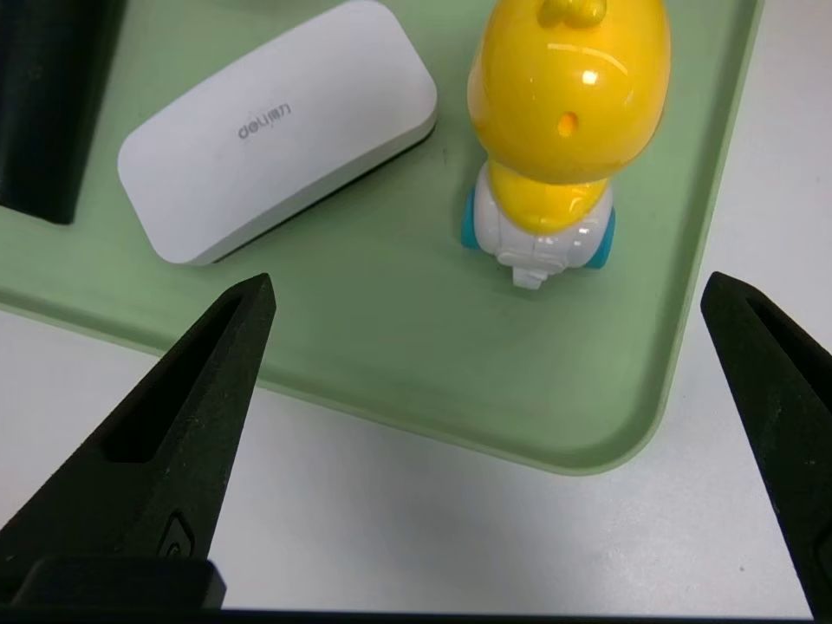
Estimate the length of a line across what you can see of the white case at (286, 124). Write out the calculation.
Physical size ≈ 12.8 cm
Endpoints: (137, 213), (414, 49)
Apparent size = √((414 − 137)² + (213 − 49)²) = 322 px
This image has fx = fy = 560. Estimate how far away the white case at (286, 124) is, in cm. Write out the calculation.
Depth = focal length × physical size / apparent size = 560 × 12.8 / 322 = 22.3 cm
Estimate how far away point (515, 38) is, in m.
0.12
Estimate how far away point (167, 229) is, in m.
0.22
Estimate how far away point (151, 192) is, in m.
0.22
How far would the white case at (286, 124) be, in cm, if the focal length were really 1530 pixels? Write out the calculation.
Depth = focal length × physical size / apparent size = 1530 × 12.8 / 322 = 60.8 cm
